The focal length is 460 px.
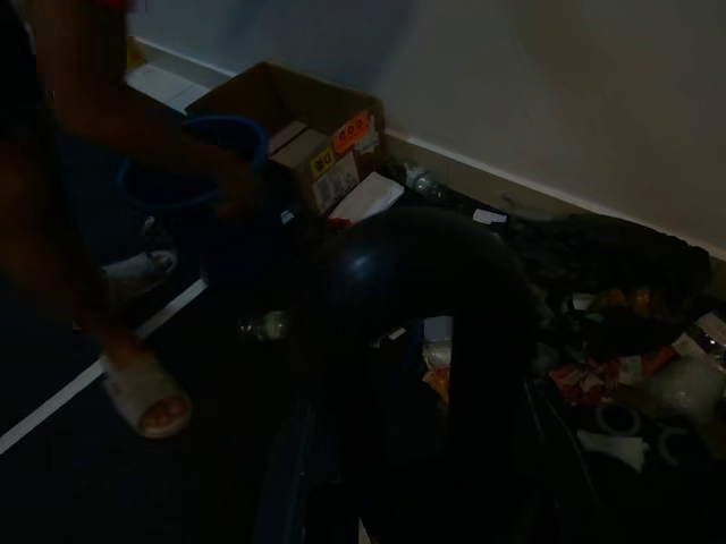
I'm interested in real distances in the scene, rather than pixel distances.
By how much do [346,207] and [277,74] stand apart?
0.44 m

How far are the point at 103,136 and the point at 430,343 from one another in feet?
1.80

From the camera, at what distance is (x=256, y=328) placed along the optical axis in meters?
0.86

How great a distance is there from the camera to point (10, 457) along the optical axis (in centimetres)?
78.1

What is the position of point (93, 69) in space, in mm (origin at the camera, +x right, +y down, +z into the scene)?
(-267, -198, 450)

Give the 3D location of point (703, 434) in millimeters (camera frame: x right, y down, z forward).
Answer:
(473, 231, 623)

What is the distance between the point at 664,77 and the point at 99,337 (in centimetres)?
94.1

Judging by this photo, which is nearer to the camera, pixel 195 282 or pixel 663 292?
pixel 663 292

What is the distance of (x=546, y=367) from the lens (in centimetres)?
71.5

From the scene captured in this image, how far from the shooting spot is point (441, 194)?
3.275 ft

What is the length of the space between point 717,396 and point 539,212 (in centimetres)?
41.4

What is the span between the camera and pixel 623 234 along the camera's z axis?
724mm

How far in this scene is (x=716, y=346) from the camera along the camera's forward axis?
2.245 ft

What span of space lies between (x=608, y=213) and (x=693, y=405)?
13.13 inches

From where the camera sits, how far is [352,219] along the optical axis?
37.87 inches

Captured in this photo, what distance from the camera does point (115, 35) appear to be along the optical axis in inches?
17.76

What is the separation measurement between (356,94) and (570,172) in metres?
0.48

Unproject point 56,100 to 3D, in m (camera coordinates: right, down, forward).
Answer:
(-0.309, -0.170, 0.457)

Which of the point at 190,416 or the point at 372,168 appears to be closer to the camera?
the point at 190,416

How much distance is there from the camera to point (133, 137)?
49.7 centimetres

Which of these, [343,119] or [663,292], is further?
[343,119]

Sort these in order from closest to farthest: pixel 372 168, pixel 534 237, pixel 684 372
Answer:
pixel 684 372, pixel 534 237, pixel 372 168

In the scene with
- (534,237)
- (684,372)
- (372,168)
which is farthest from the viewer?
(372,168)
